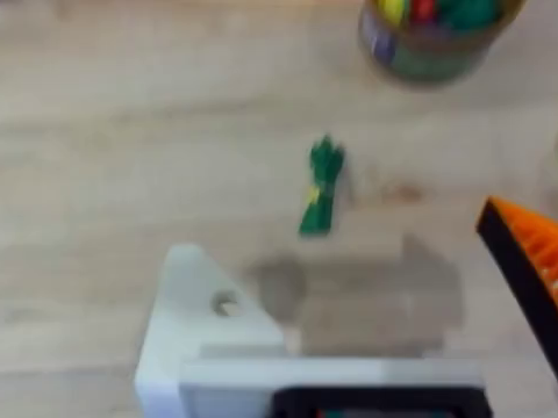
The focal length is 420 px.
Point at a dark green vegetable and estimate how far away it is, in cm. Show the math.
Location: (319, 201)
Edge pixels: (315, 235), (329, 136)
Span in the image = √((329 - 315)² + (235 - 136)²) = 100 px
Physical span ≈ 10.7 cm
Depth = focal length · physical span / span in the image = 420 · 10.7 / 100 = 44.9 cm
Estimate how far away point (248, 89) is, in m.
0.486
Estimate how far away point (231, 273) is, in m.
0.425
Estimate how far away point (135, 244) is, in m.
0.447
